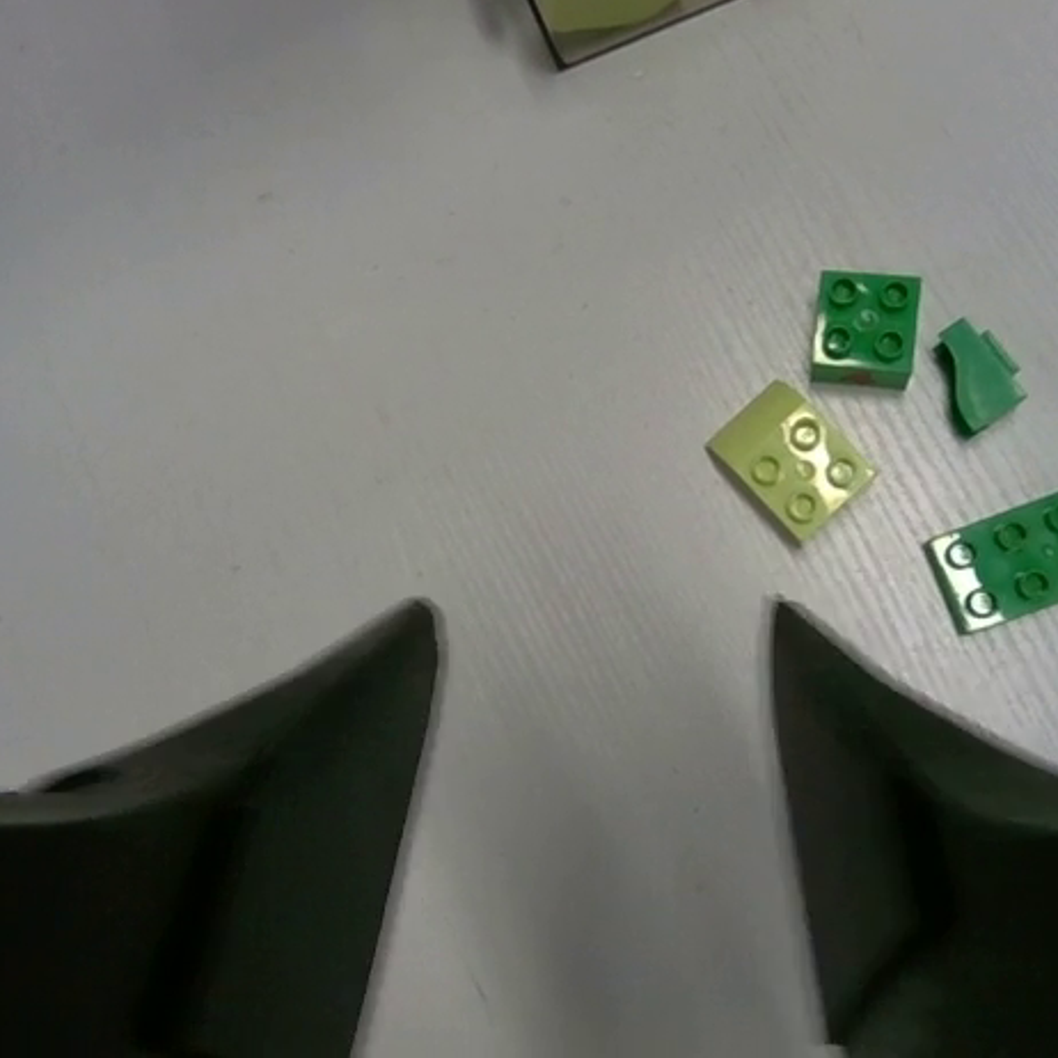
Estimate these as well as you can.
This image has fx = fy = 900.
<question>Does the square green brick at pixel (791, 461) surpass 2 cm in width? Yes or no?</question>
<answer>Yes</answer>
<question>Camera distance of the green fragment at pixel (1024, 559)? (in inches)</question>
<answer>10.7</answer>
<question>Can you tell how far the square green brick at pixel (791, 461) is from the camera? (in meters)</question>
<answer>0.279</answer>
